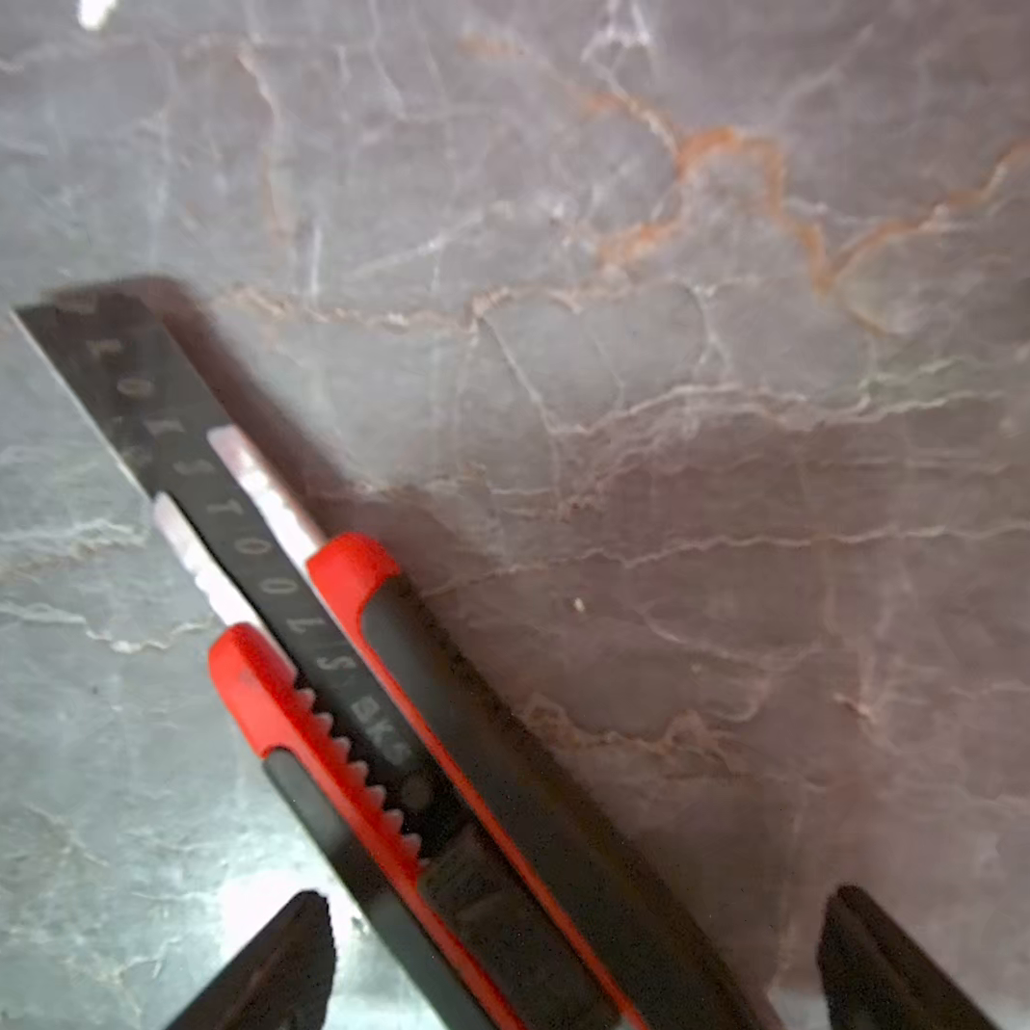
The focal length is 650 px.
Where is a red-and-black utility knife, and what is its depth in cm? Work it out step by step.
Pixel: (575, 981)
Edges: (298, 816), (487, 686)
Size in the image = √((487 - 298)² + (816 - 686)²) = 229 px
Actual size ≈ 3.1 cm
Depth = focal length · actual size / size in the image = 650 · 3.1 / 229 = 8.8 cm
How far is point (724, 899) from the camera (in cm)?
10.4
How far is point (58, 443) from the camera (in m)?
0.10
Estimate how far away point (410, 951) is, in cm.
9.0
